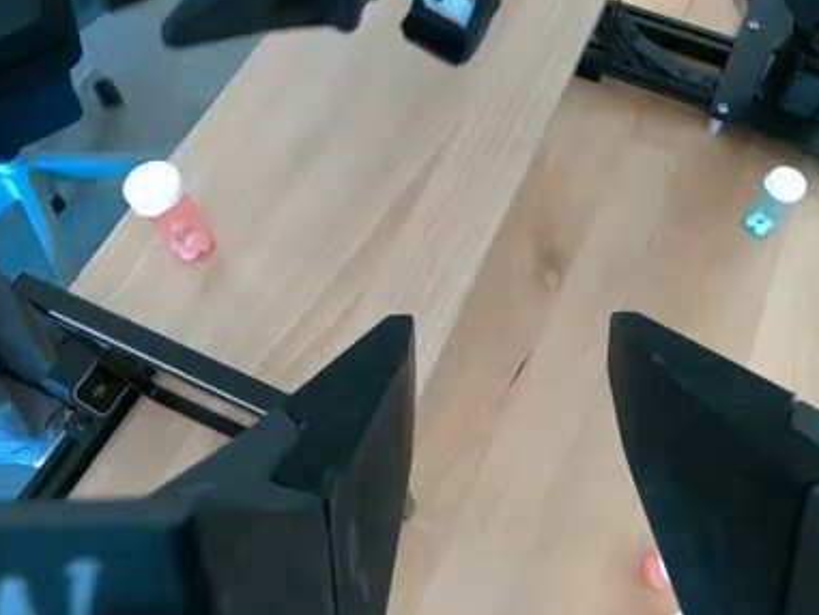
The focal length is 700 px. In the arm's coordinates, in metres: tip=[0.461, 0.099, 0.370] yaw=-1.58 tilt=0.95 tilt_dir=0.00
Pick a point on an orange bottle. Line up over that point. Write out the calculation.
Orange bottle: at (170, 211)
Where the gripper would land: (483, 599)
Offset right in the picture ≈ -0.153 m
Offset up in the picture ≈ 0.150 m
Picture right, in the arm's axes = (cos(yaw), sin(yaw)) = (cos(-1.58), sin(-1.58)) = (-0.009, -1.000)
Picture up, in the arm's axes = (-sin(yaw), cos(yaw)) = (1.000, -0.009)
Move = offset right × picture right + offset up × picture up = -0.153 × (-0.009, -1.000) + 0.150 × (1.000, -0.009) = (0.151, 0.152) m
Goal = tip + move = (0.461, 0.099) + (0.151, 0.152) = (0.612, 0.251) m
Distance to move = √(0.151² + 0.152²) = 0.214 m
Already lined up (within 0.02 m)? 0.214 ≥ 0.02, so no
